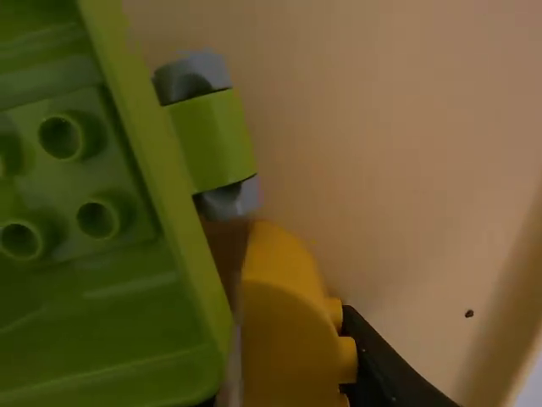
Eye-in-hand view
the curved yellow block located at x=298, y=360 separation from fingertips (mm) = 26
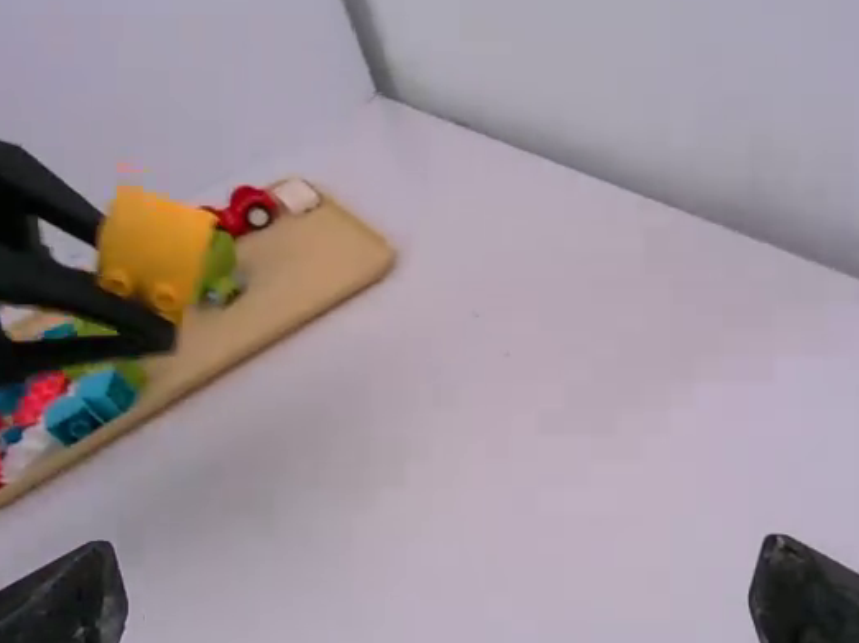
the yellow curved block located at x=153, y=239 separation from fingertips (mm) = 162
